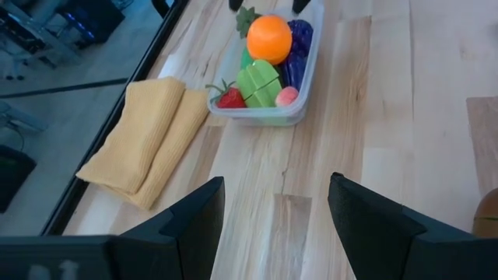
left or right from the fingertips to the strawberry @ 231,96:
left
lateral and vertical fingertip move to the tupperware @ 305,81:
4.4 cm right, 2.7 cm up
the strawberry @ 231,96 forward separation from the jaw tips along the gripper's pointing direction:
19.0 cm
